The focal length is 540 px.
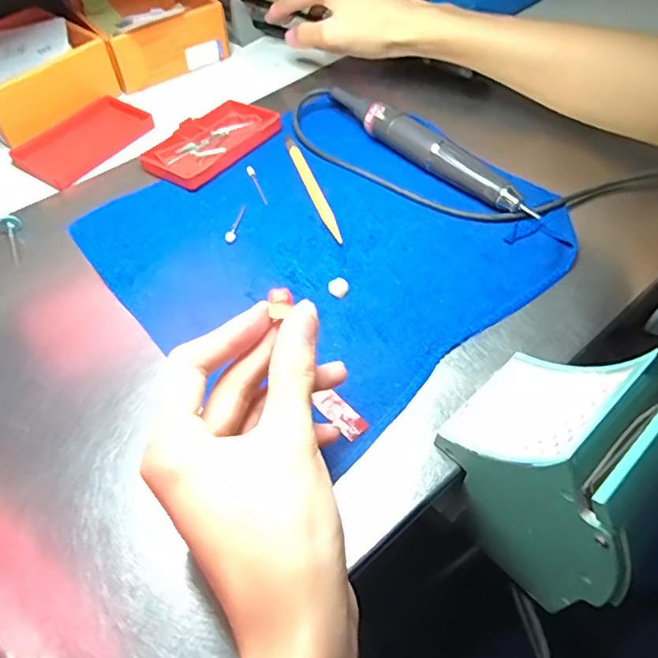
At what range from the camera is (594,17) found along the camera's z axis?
25.78 inches

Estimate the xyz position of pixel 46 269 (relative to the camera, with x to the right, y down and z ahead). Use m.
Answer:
(-0.206, -0.043, 0.394)

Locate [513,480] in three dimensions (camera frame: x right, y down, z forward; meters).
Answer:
(0.087, 0.071, 0.255)

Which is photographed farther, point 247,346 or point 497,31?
point 497,31

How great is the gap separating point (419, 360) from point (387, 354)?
19 mm

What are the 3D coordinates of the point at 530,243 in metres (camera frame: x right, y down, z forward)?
(0.141, -0.060, 0.377)

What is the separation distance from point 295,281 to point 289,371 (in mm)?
140

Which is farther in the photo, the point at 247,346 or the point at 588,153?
the point at 588,153

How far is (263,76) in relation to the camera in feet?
1.834

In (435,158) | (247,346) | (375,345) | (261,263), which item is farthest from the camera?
(435,158)

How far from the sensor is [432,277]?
1.192 feet

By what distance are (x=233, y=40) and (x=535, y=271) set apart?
0.421 metres

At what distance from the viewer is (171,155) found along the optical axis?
17.77 inches

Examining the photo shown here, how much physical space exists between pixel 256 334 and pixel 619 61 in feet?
1.122

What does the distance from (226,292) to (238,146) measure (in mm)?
157

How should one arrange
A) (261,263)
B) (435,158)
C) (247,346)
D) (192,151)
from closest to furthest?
(247,346) → (261,263) → (435,158) → (192,151)

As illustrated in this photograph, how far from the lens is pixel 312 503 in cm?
20.2

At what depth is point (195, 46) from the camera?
53.6cm

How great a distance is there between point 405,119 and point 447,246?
0.121 m

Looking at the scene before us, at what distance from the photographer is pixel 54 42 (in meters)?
0.502

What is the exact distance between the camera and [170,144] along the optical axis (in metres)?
0.458

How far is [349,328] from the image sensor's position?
0.338 meters

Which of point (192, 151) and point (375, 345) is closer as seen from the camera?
point (375, 345)
